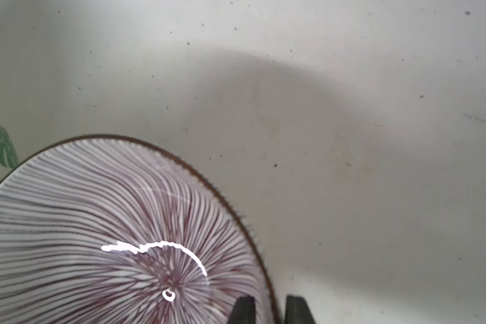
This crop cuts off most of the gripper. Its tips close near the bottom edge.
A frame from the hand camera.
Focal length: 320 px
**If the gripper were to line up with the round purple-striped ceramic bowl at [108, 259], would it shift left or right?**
left

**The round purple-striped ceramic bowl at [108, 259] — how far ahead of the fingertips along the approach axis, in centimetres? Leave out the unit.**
2.8

